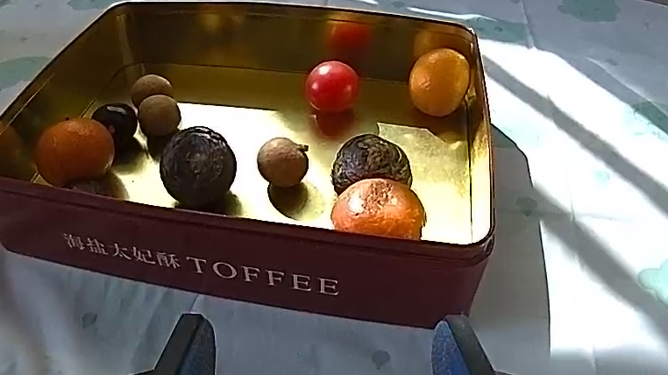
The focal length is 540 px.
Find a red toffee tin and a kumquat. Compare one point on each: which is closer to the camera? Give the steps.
Red toffee tin: at (238, 274), depth ≈ 20.9 cm
Kumquat: at (440, 81), depth ≈ 29.7 cm
Comparison: 20.9 < 29.7
Closer: red toffee tin
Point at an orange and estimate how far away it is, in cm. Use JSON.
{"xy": [74, 149], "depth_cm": 24.8}
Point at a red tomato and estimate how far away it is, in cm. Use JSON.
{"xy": [332, 86], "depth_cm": 30.1}
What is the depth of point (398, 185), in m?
0.232
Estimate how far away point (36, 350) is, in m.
0.200
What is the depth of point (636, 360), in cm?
19.6
